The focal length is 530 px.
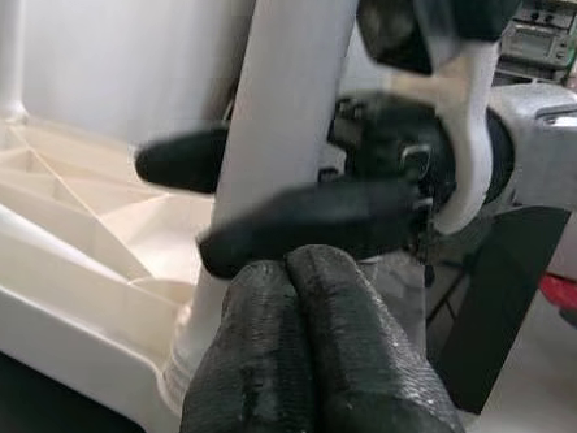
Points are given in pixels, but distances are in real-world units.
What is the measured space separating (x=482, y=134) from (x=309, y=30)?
0.08 m

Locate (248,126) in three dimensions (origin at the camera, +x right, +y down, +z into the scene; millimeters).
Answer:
(-15, -33, 197)

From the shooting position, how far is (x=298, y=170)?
201 mm

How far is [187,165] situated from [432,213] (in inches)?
4.03

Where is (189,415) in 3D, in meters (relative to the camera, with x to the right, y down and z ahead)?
(-0.012, 0.024, 0.062)

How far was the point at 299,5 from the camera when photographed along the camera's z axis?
0.18 metres

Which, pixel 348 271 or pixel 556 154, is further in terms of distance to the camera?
pixel 556 154

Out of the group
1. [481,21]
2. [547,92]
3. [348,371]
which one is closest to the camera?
[348,371]

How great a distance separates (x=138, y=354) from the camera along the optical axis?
0.776ft

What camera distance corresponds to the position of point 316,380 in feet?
0.21

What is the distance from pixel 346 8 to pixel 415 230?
8.2 cm

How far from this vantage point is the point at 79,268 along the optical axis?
25.5 centimetres

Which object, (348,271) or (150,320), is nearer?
(348,271)

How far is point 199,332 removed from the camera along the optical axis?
8.32 inches

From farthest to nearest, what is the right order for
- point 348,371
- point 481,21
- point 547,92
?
point 547,92 → point 481,21 → point 348,371

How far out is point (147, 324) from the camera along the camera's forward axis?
237mm

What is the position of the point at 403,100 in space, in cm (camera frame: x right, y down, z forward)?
(4.6, -4.7, 21.7)

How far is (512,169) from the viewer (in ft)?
0.82

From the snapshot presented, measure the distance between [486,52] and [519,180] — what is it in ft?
0.26

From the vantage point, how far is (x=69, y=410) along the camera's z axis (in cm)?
24.8

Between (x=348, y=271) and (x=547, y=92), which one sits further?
(x=547, y=92)

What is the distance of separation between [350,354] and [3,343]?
0.846 feet
